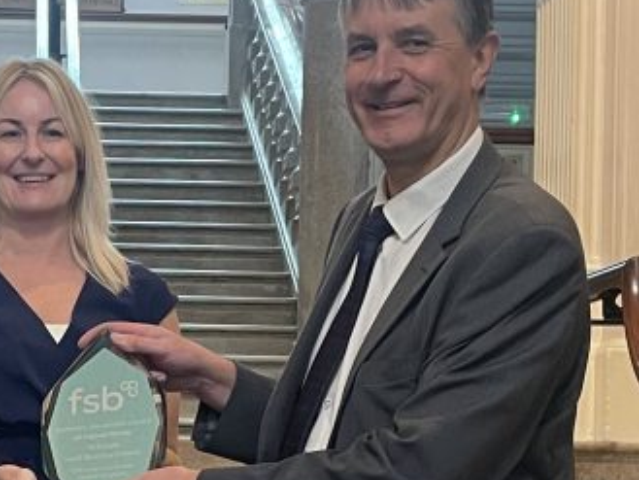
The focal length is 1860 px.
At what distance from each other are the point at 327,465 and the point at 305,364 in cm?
24

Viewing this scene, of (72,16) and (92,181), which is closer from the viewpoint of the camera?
(92,181)

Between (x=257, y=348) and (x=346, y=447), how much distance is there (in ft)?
19.5

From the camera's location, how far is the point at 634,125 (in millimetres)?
5890

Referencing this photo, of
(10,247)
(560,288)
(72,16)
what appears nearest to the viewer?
(560,288)

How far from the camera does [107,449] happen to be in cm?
223

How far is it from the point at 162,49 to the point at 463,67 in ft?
49.8

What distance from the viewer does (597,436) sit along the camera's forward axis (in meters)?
5.76

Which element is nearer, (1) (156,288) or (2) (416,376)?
(2) (416,376)

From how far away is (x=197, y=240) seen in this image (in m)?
9.44

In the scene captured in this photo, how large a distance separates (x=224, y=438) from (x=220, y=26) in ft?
48.5

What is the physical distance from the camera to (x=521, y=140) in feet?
31.0

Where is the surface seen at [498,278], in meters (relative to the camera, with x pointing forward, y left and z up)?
(1.96, -0.18, -0.04)

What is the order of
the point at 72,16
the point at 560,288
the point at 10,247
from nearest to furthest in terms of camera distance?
the point at 560,288 → the point at 10,247 → the point at 72,16

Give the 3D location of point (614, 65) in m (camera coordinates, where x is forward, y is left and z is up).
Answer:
(5.90, -0.90, 0.54)

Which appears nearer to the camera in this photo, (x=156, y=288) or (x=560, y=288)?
(x=560, y=288)

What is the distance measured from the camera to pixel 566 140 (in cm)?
598

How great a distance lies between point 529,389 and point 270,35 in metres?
8.00

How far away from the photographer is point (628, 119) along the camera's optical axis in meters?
5.88

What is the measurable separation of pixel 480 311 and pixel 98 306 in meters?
0.79

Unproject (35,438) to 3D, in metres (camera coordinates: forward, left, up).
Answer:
(2.50, 0.39, -0.27)

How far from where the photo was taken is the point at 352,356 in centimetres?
207

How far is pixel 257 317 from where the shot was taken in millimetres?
8307
